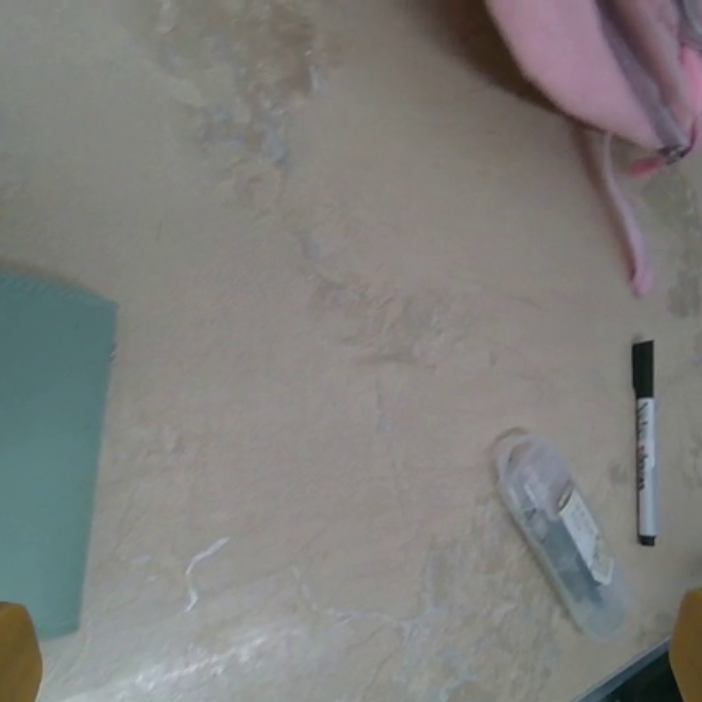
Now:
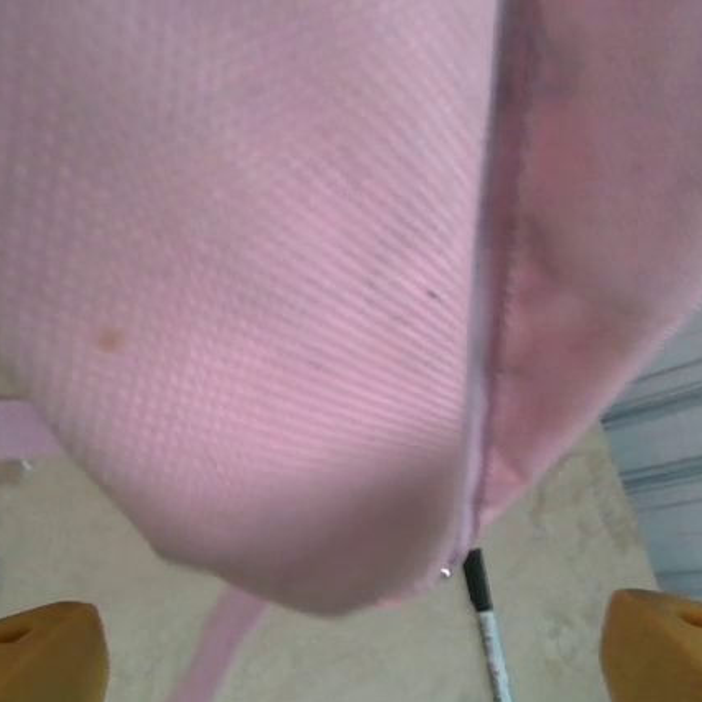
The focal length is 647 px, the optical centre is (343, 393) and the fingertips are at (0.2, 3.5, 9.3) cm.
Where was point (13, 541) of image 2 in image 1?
[300, 142]
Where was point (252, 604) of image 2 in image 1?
[466, 291]
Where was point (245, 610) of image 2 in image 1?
[460, 294]
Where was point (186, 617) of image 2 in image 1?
[416, 274]
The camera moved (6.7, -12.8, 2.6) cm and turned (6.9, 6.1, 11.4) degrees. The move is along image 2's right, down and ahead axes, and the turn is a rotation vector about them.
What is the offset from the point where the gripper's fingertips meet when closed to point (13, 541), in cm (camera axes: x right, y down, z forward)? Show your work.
In image 1: (300, 142)
Lens distortion: small
Corrected for the turn = (300, 142) rotated by (-6.9, -6.1, -11.4) degrees = (193, 244)
Shift in y = 244 - 541 = -297 px
Pixels from centre = 244 - 393 = -149 px
Depth = (focal length * move down - pixels from centre * move ahead) / shift = (647 * (-12.8) - (-149) * 2.6) / (-297) = (-8281.6 - (-387.4)) / (-297) = -7894.2 / (-297) = 26.6 cm
Right of the camera: about -13.7 cm
Down from the camera: about 6.2 cm
Offset = (right, down, depth) - fingertips = (-13.7, 6.2, 26.6) - (0.2, 3.5, 9.3) = (-13.9, 2.7, 17.3) cm
Would the fingertips close on that exact spot? no
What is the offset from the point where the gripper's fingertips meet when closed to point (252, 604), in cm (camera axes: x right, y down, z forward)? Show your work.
In image 1: (466, 291)
Lens distortion: small
Corrected for the turn = (466, 291) rotated by (-6.9, -6.1, -11.4) degrees = (381, 355)
Shift in y = 355 - 604 = -249 px
Pixels from centre = 355 - 393 = -38 px
Depth = (focal length * move down - pixels from centre * move ahead) / shift = (647 * (-12.8) - (-38) * 2.6) / (-249) = (-8281.6 - (-98.8)) / (-249) = -8182.8 / (-249) = 32.9 cm
Right of the camera = (x - centre x) * depth / focal length = (252 - 343) * 32.9 / 647 = -4.6 cm
Down from the camera = (y - centre y) * depth / focal length = (604 - 393) * 32.9 / 647 = 10.7 cm
Offset = (right, down, depth) - fingertips = (-4.6, 10.7, 32.9) - (0.2, 3.5, 9.3) = (-4.8, 7.2, 23.6) cm
Would the fingertips close on that exact spot? no
